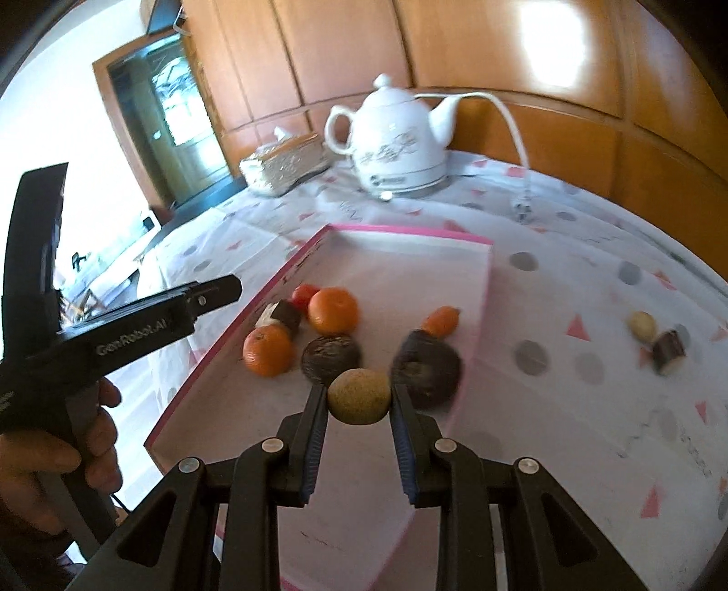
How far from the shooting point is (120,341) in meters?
0.077

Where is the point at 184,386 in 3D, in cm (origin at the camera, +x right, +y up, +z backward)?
(-13.6, -5.5, -18.6)

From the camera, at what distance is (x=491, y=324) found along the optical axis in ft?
0.666

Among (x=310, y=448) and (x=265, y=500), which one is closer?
(x=265, y=500)

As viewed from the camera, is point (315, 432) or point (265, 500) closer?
point (265, 500)

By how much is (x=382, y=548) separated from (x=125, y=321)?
165 mm

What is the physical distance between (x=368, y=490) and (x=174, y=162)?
443.7 centimetres

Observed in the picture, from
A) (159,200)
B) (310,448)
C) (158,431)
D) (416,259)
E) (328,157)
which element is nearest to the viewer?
(310,448)

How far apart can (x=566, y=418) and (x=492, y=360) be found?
72 millimetres

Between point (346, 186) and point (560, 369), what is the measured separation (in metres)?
0.443

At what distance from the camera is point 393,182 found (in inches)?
14.75

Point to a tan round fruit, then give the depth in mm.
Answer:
(359, 397), 107 mm

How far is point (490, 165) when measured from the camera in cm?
36.3

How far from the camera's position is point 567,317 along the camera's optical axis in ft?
0.625

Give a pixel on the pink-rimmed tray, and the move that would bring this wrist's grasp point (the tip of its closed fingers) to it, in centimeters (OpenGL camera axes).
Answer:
(409,232), offset (5.2, 12.2, -14.2)

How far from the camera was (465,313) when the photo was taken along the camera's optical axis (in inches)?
8.45

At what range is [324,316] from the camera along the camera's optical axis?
204 millimetres

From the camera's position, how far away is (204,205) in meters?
0.689

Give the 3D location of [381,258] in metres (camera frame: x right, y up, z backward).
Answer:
(0.025, 0.060, -0.287)
